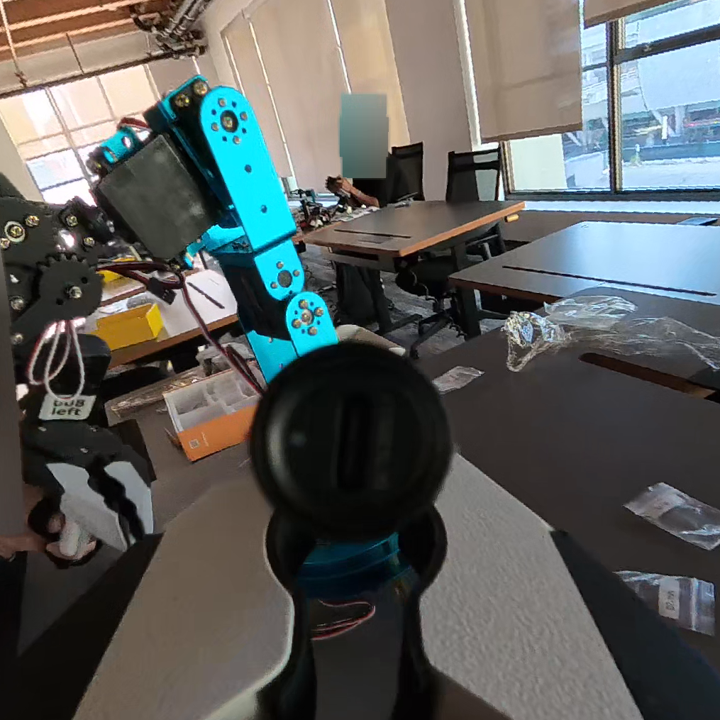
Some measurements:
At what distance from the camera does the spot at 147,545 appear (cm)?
8.8 cm
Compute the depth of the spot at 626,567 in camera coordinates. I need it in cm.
33.5 cm
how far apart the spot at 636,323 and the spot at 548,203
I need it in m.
4.650 m
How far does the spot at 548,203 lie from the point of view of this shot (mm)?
4963 mm
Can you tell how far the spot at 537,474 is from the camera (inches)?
17.5 in
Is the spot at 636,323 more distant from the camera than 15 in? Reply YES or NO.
YES
